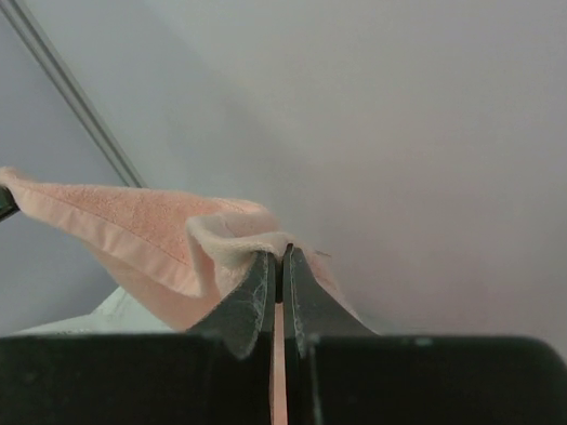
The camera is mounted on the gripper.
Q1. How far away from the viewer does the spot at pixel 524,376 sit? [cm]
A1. Roughly 3.3 centimeters.

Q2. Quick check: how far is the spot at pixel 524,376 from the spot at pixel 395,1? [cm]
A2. About 30.3 centimeters.

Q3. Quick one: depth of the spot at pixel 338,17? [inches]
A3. Roughly 12.7 inches from the viewpoint.

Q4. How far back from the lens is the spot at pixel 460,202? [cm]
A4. The spot at pixel 460,202 sits about 37.1 centimeters away.

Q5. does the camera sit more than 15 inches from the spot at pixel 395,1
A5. no

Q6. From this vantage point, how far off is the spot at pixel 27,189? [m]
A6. Close to 0.250 meters.

